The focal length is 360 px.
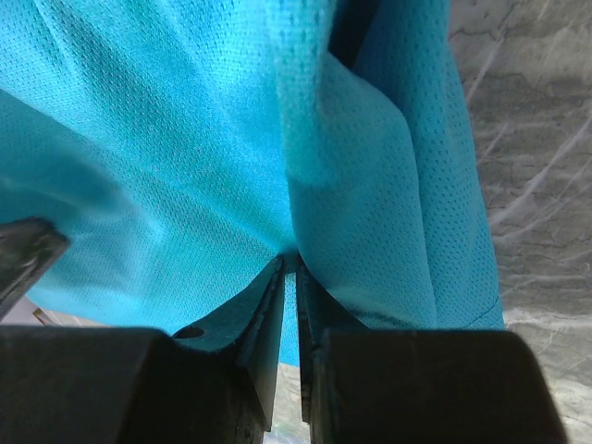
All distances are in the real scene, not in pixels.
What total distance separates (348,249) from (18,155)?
0.14 m

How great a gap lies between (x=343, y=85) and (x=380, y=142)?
0.054 ft

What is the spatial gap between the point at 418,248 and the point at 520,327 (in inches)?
2.13

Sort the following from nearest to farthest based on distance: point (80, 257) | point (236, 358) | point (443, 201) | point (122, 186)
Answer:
point (236, 358), point (443, 201), point (122, 186), point (80, 257)

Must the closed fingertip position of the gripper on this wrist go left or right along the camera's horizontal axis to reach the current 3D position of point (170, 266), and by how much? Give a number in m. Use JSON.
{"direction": "left", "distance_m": 0.052}

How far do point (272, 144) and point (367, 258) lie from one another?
44 millimetres

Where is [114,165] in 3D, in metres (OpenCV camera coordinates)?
(-0.069, -0.020, 0.132)

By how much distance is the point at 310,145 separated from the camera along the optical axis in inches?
3.42

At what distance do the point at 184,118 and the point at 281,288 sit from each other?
0.07m

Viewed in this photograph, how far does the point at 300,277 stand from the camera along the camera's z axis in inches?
4.88

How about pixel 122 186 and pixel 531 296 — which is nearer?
pixel 531 296

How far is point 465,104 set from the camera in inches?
3.38

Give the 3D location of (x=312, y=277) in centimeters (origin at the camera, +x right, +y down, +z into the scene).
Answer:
(0.3, 1.8, 11.8)

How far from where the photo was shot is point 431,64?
0.08m

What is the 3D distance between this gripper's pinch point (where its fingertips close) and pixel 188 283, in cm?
4.9

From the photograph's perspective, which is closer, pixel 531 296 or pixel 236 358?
pixel 236 358

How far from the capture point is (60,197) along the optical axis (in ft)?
0.49

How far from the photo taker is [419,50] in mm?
80

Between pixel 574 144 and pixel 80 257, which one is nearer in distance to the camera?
pixel 574 144

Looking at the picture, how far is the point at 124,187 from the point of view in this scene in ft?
0.45

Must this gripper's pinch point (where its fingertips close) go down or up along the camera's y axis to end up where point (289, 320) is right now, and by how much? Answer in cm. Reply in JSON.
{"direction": "down", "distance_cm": 2.6}

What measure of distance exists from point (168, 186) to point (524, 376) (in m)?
0.12

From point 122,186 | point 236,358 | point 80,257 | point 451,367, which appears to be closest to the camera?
point 451,367

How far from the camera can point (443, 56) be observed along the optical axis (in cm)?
7.9

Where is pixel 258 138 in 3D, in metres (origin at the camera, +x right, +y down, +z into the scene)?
(-0.013, -0.025, 0.109)

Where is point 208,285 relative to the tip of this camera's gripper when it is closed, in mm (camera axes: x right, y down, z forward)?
(-36, 10, 11)

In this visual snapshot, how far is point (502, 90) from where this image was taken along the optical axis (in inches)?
3.21
